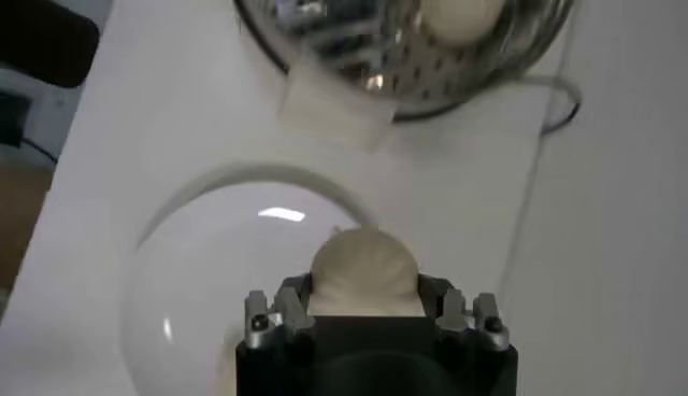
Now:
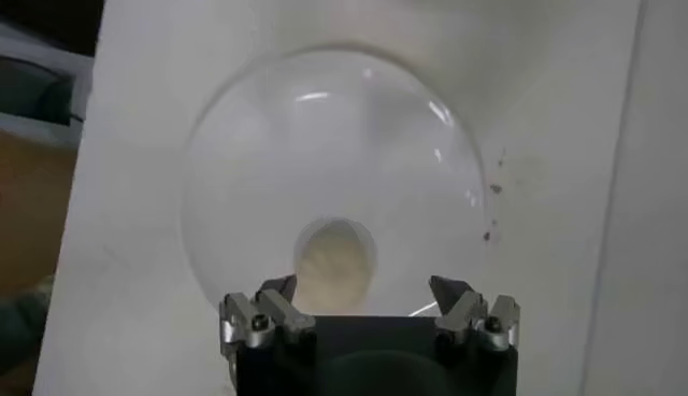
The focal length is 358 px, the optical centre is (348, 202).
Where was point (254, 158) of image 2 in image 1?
[192, 267]
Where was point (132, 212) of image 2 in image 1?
[73, 304]
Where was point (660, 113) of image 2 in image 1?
[529, 260]
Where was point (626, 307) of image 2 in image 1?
out of view
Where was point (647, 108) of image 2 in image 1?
[523, 251]
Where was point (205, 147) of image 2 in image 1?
[149, 257]
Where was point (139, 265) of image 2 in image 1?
[72, 351]
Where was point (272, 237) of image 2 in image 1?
[199, 334]
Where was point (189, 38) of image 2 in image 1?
[149, 156]
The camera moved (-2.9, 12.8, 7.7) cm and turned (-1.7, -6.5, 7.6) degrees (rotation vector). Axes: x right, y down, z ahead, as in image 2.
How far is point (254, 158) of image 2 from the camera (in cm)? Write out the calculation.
Same point in image 1: (192, 267)
Lens distortion: small
Corrected for the turn = (192, 267) rotated by (1.7, 6.5, -7.6) degrees = (247, 270)
Parallax in y = 270 - 158 = 112 px
Pixels from centre = 270 - 202 = 68 px
Depth = (focal length × move down - pixels from centre × move ahead) / parallax = (358 × 12.8 - 68 × 7.7) / 112 = (4582.4 - 523.6) / 112 = 4058.8 / 112 = 36.2 cm
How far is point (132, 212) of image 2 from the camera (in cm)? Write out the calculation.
Same point in image 1: (73, 304)
Lens distortion: small
Corrected for the turn = (73, 304) rotated by (1.7, 6.5, -7.6) degrees = (148, 316)
Parallax in y = 316 - 212 = 104 px
Pixels from centre = 316 - 202 = 114 px
Depth = (focal length × move down - pixels from centre × move ahead) / parallax = (358 × 12.8 - 114 × 7.7) / 104 = (4582.4 - 877.8) / 104 = 3704.6 / 104 = 35.6 cm
